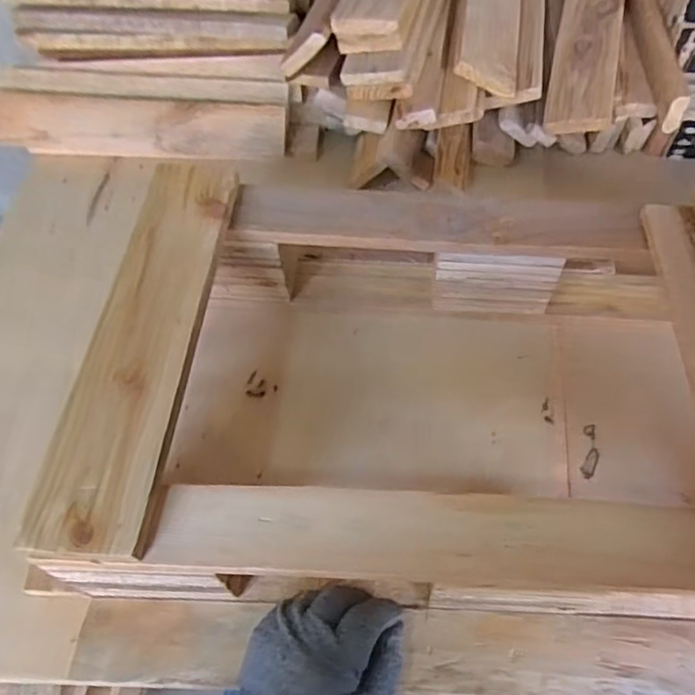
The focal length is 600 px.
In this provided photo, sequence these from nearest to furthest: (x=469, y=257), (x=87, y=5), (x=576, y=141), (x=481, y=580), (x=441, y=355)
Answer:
(x=481, y=580)
(x=469, y=257)
(x=441, y=355)
(x=576, y=141)
(x=87, y=5)

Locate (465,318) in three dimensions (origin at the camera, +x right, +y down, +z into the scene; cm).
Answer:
(12.7, -3.0, 62.8)

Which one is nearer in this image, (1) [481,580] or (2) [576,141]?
(1) [481,580]

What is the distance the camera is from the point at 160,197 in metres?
0.564

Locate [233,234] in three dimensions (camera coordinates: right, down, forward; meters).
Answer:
(-0.100, -0.101, 0.569)

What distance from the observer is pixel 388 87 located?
2.255 ft

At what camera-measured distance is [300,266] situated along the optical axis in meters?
0.662

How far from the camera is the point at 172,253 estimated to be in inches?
20.66

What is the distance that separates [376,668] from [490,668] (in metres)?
0.095

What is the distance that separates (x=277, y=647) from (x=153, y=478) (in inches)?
5.61

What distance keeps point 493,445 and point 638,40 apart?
0.588m

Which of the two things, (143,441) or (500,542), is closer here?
(500,542)

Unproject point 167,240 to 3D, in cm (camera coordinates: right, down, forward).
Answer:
(-14.9, -8.9, 53.4)

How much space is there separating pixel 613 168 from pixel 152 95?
1.905 feet

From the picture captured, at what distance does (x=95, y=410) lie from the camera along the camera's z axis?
441 millimetres

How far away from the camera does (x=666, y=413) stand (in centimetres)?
53.6

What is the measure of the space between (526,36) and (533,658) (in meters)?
0.712

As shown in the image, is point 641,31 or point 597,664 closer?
point 597,664

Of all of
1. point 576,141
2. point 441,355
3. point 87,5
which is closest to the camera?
point 441,355

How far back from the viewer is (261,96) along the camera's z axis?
2.567 ft

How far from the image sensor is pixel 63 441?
0.427 metres

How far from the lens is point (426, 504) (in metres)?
0.400

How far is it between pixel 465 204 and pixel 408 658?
0.392m
